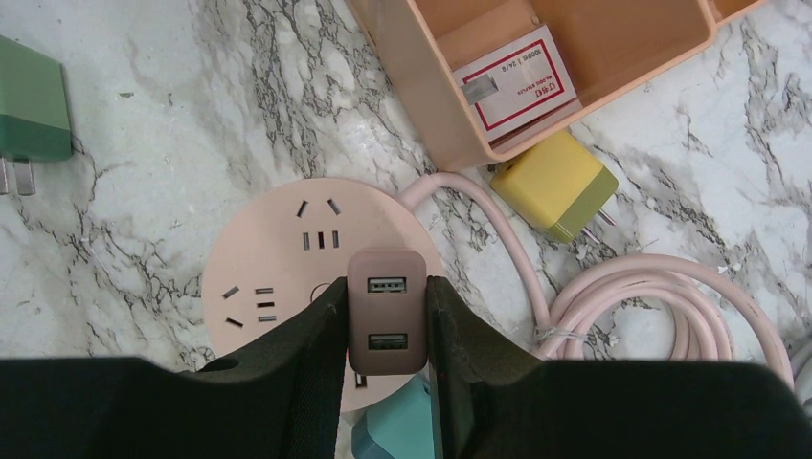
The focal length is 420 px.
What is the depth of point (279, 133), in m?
0.203
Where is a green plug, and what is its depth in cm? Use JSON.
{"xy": [34, 124], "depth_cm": 17.0}
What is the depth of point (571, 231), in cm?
19.5
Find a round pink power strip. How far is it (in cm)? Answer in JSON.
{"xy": [285, 246], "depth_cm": 18.0}
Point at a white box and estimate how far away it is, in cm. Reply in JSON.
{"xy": [514, 83], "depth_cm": 19.5}
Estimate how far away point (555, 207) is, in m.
0.193
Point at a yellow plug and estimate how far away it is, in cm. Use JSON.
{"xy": [556, 185], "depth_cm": 19.3}
